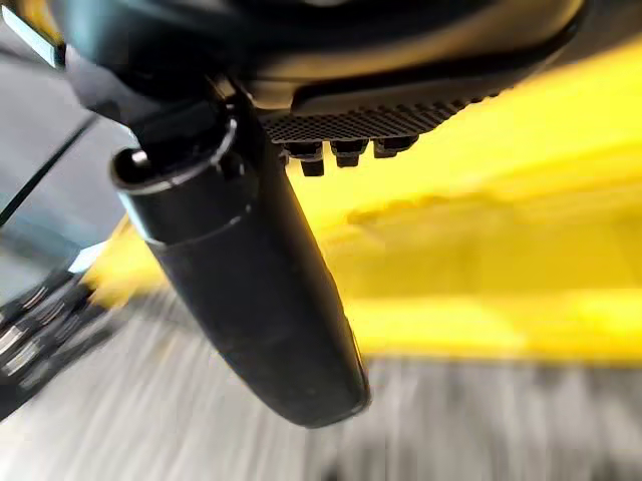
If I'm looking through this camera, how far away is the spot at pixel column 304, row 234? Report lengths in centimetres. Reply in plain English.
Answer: The distance from the camera to the spot at pixel column 304, row 234 comes out to 7.0 cm.
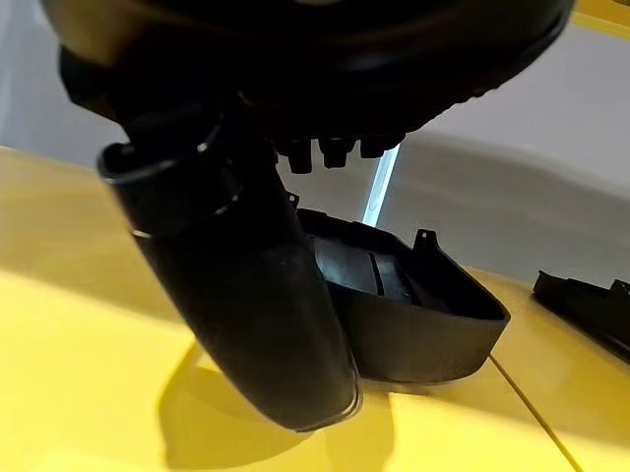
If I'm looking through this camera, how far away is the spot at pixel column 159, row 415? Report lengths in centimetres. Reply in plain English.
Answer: The distance from the camera to the spot at pixel column 159, row 415 comes out to 9.7 cm.
